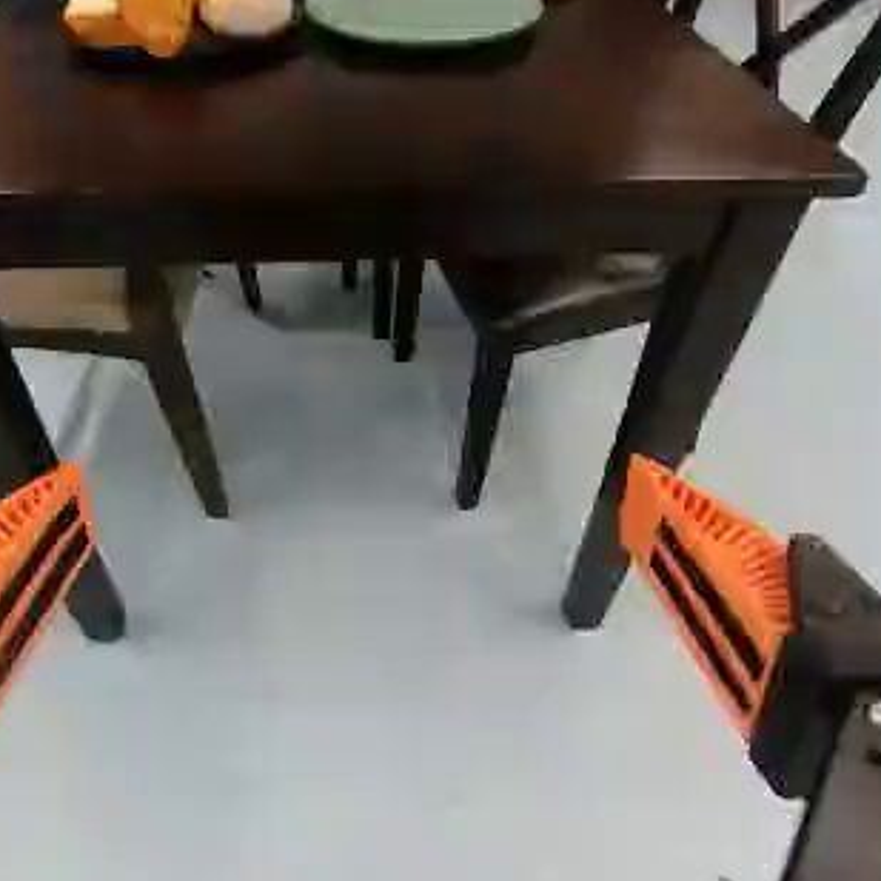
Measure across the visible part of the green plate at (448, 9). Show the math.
Real size ~ 26.0 cm
Endpoints: (303, 9), (543, 9)
Apparent size = 543 - 303 = 240 px
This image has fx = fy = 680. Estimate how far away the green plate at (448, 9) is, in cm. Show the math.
Distance from the camera = focal length * real size / apparent size = 680 * 26.0 / 240 = 73.7 cm
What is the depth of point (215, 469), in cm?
103.9
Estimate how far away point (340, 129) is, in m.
0.552
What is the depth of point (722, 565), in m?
0.135
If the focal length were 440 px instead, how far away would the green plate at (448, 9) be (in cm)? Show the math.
Distance from the camera = focal length * real size / apparent size = 440 * 26.0 / 240 = 47.7 cm
